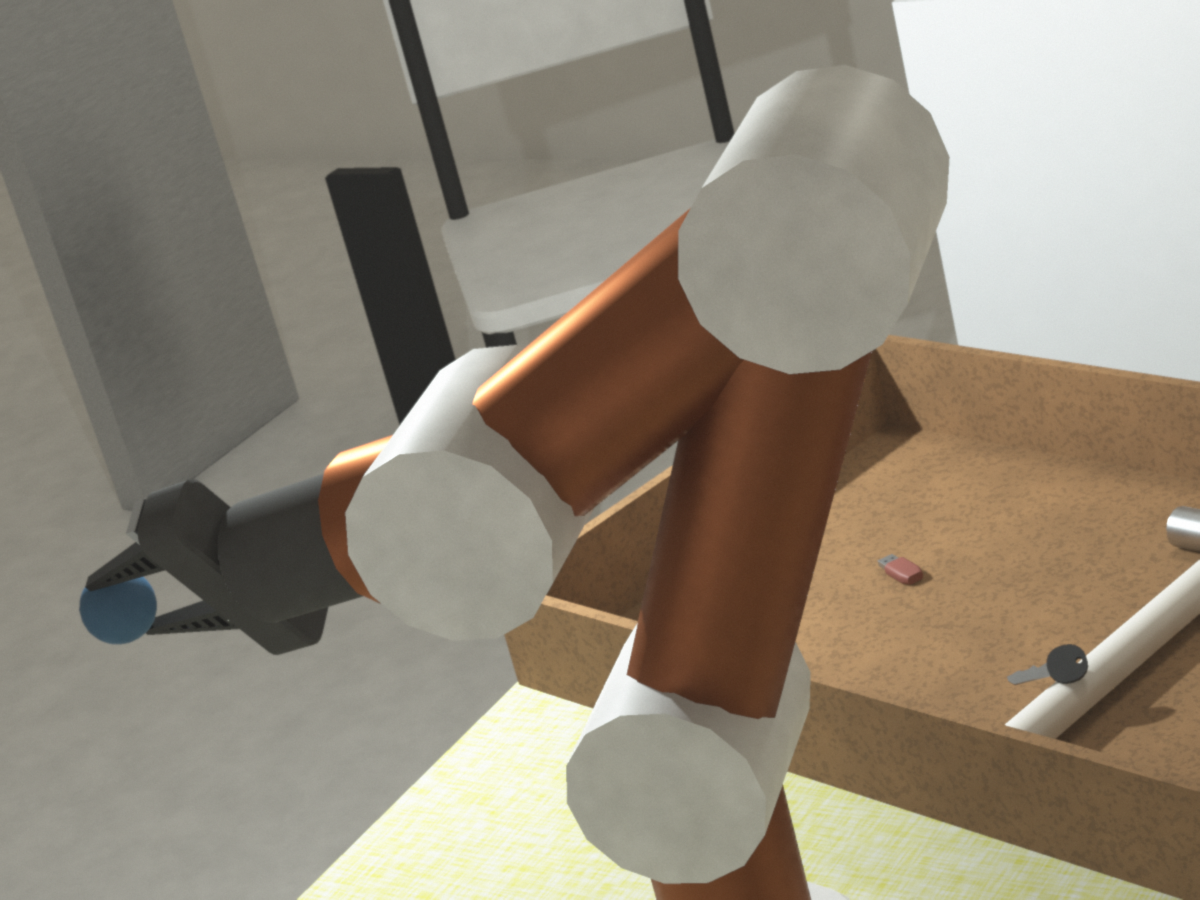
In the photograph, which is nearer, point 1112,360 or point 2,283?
point 1112,360

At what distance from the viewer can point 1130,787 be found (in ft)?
4.216

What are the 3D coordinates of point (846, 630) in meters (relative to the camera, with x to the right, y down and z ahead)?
(0.161, 0.118, 1.620)

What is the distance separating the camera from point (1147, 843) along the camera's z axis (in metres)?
1.296

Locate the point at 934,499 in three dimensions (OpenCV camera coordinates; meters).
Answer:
(0.236, 0.035, 1.754)

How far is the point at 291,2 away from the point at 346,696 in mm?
2391

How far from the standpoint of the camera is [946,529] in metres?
1.710

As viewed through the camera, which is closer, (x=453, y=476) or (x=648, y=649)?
(x=453, y=476)

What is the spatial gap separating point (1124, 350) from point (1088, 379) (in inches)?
16.32

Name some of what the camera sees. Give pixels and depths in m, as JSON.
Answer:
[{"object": "ball", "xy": [119, 611], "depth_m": 1.272}]

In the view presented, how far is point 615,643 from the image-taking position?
1559 mm

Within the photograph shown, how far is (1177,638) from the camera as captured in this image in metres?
1.517

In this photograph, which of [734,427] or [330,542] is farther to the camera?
[330,542]

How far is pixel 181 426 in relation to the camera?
394.2cm

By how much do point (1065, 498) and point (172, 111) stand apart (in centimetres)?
246.1

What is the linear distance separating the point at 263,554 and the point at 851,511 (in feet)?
2.173

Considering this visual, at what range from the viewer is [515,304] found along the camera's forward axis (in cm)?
303.1

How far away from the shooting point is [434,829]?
5.017 ft
